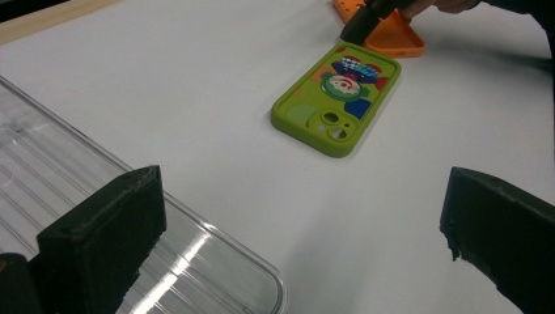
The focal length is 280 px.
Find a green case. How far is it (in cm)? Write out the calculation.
Position in the image: (337, 98)
Endpoints: (303, 75), (373, 117)
Size in the image = sqrt((373 - 303)^2 + (117 - 75)^2) = 82 px
Actual size: about 7.5 cm
Depth = focal length * actual size / size in the image = 280 * 7.5 / 82 = 25.6 cm
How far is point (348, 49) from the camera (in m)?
0.306
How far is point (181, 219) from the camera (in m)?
0.179
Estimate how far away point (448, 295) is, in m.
0.163
